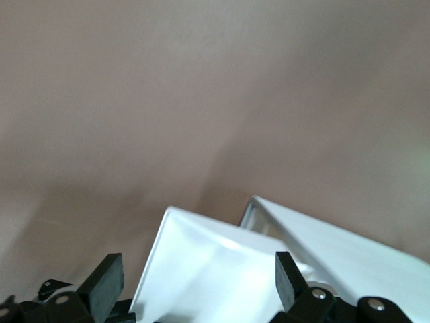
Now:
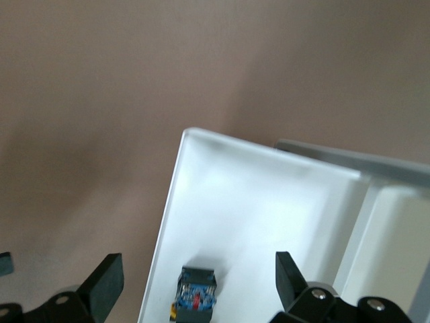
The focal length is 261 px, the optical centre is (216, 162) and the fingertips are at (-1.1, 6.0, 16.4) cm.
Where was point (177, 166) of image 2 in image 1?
[158, 237]
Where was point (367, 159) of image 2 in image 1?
[312, 250]
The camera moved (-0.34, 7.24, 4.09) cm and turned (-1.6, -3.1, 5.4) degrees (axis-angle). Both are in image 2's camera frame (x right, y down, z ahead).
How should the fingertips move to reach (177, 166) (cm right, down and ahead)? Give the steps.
Same point in image 1: (158, 237)
Lens distortion: small
Corrected for the turn = (158, 237) rotated by (1.6, 3.1, -5.4) degrees = (180, 233)
Disparity in y = 233 - 166 = 67 px
Pixels from centre = 233 - 162 = 71 px
Depth = (focal length · move down - pixels from centre · move ahead) / disparity = (261 · 7.24 - 71 · 4.09) / 67 = (1889.64 - 290.39) / 67 = 1599.25 / 67 = 23.9 cm
Right of the camera = (x - centre x) · depth / focal length = (177 - 216) · 23.9 / 261 = -3.6 cm
Down from the camera = (y - centre y) · depth / focal length = (166 - 162) · 23.9 / 261 = 0.4 cm
From the fingertips = (right, down, depth) - fingertips = (-3.6, 0.4, 23.9) - (-1.1, 6.0, 16.4) = (-2.5, -5.6, 7.5) cm
If I closed now, would that point be between the fingertips? no
